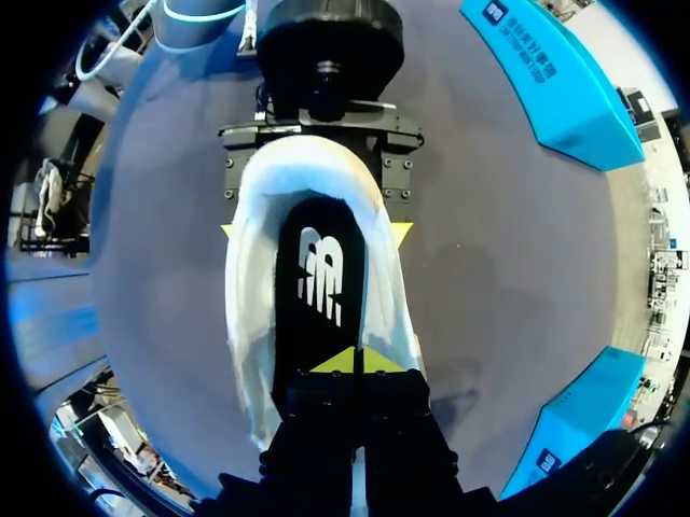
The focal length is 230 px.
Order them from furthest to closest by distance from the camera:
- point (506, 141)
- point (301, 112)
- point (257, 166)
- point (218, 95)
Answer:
point (506, 141), point (218, 95), point (301, 112), point (257, 166)

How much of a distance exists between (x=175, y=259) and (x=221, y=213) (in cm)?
6.6

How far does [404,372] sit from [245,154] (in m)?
0.149

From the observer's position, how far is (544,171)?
0.689ft

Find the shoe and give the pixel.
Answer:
[252, 281]

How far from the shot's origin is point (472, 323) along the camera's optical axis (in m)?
0.198

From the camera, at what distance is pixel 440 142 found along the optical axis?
189 mm

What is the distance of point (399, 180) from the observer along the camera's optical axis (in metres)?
0.140

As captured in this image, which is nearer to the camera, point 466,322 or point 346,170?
point 346,170

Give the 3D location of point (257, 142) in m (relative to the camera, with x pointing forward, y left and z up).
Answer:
(0.115, 0.064, 0.075)

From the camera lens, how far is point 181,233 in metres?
0.161

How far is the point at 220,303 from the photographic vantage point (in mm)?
168

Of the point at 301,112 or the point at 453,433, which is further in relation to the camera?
the point at 453,433

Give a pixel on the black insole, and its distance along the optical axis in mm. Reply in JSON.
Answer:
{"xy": [318, 270], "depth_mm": 138}

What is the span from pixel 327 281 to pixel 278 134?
0.098m

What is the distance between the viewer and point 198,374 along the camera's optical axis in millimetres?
165

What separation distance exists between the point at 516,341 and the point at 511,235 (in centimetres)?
12.4

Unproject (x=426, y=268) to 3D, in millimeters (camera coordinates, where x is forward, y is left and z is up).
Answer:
(190, -57, -3)

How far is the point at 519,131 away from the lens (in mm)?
204
